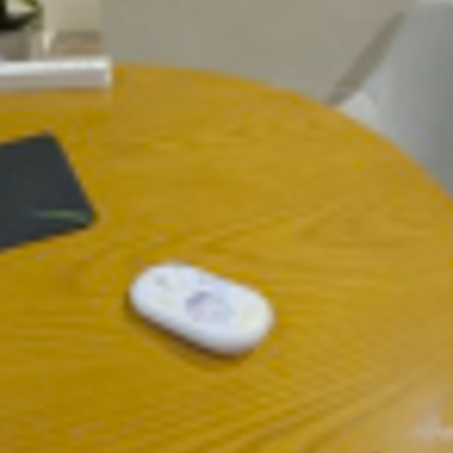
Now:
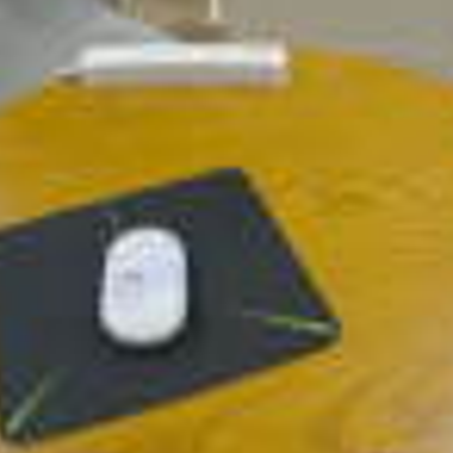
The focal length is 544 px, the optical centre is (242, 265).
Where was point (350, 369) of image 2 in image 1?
[101, 241]
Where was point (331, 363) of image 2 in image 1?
[87, 238]
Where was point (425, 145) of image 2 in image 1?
[213, 116]
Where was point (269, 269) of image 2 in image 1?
[56, 187]
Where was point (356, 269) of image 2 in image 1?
[125, 186]
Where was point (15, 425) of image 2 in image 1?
out of view
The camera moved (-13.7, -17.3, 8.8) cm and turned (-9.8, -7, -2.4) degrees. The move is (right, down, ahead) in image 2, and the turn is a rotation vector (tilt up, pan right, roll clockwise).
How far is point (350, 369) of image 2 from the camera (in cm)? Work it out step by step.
Same point in image 1: (101, 241)
Lens distortion: small
Without the rotation = (101, 241) rotated by (9.8, 7, 2.4) degrees = (171, 143)
Disparity in y = 143 - 369 = -226 px
Pixels from centre = 143 - 265 = -122 px
Depth = (focal length * move down - pixels from centre * move ahead) / disparity = (544 * (-17.3) - (-122) * 8.8) / (-226) = (-9411.2 - (-1073.6)) / (-226) = -8337.6 / (-226) = 36.9 cm
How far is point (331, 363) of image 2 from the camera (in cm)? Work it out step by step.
Same point in image 1: (87, 238)
Lens distortion: too large to triangulate
Depth ~ 36.9 cm
